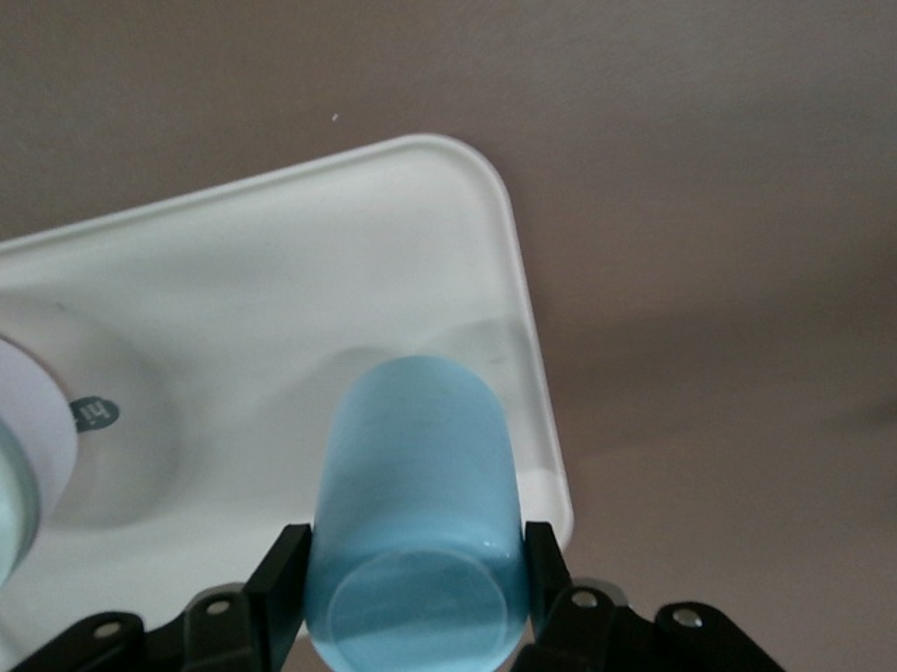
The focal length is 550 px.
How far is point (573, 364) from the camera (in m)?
0.252
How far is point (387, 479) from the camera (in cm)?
14.7
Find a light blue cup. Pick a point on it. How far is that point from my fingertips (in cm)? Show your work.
Where the fingertips would meet: at (418, 547), depth ~ 16.4 cm
Light blue cup: at (415, 587), depth ~ 12.9 cm
Ahead = object depth - fingertip depth = 12.9 - 16.4 = -3.5 cm
Right of the fingertips ~ 0.1 cm
Down from the fingertips ~ -0.4 cm
Distance = sqrt(ahead**2 + right**2 + down**2) = sqrt((-3.5)**2 + 0.1**2 + (-0.4)**2) = 3.5 cm
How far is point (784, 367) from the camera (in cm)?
26.2
